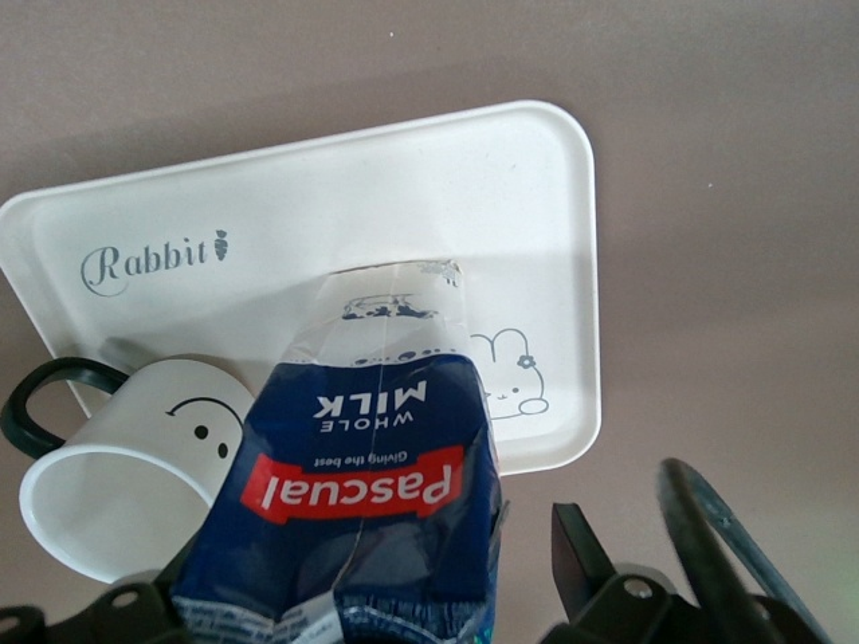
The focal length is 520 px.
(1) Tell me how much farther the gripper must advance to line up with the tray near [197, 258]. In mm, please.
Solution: Close to 124 millimeters.
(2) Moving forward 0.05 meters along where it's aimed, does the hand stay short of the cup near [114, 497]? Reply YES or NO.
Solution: YES.
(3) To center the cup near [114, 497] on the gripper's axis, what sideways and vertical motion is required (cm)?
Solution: Move 16.3 centimeters left and 4.9 centimeters down.
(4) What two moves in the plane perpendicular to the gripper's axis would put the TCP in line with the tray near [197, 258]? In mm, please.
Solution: Go 113 millimeters left and 81 millimeters up.
